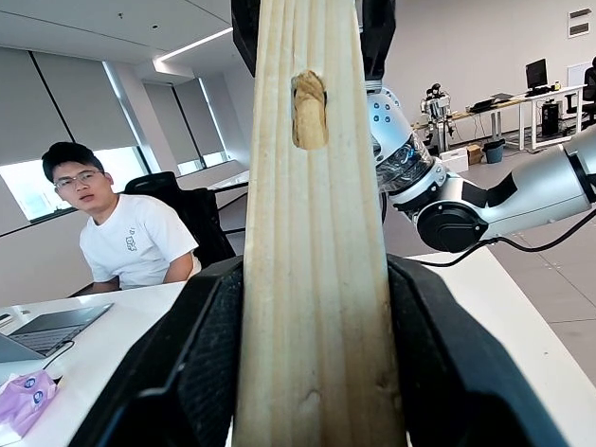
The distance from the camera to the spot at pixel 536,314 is 44.3 centimeters.
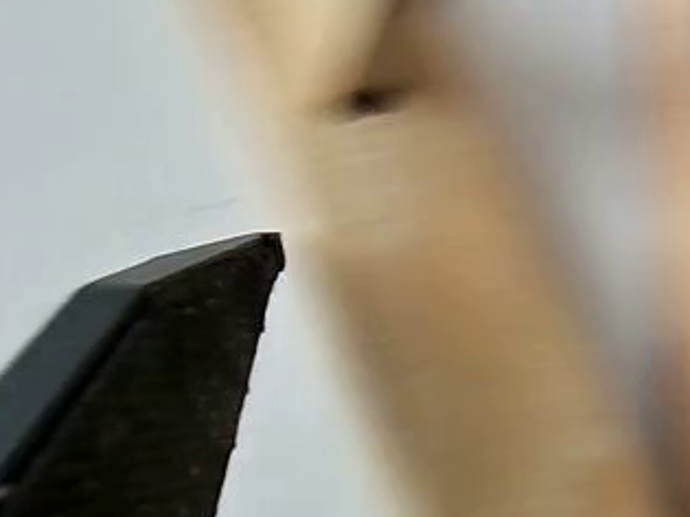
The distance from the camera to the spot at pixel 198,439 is 8.5 centimeters.
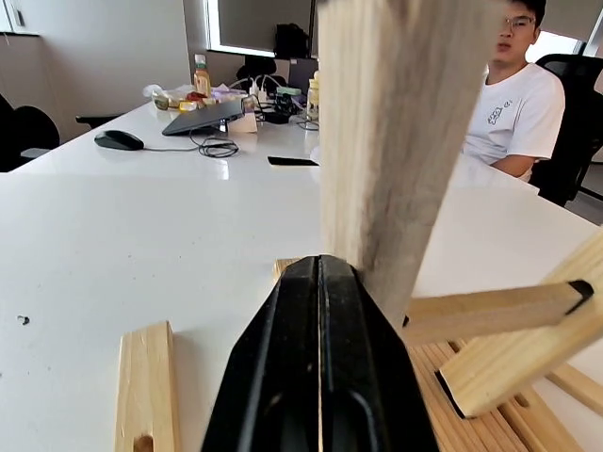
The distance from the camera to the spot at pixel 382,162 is 7.3 centimeters.
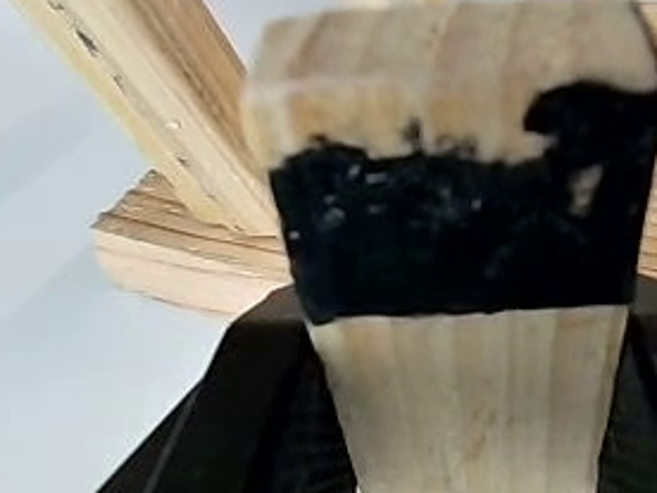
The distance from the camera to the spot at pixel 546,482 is 7.8 centimeters.
